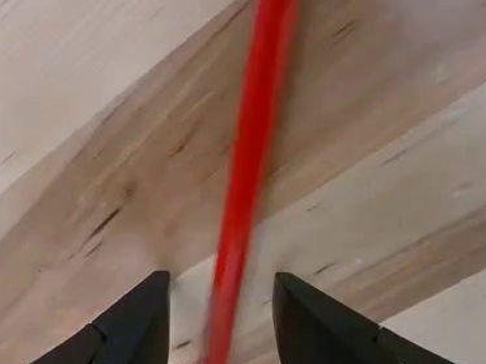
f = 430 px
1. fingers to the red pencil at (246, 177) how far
3 centimeters
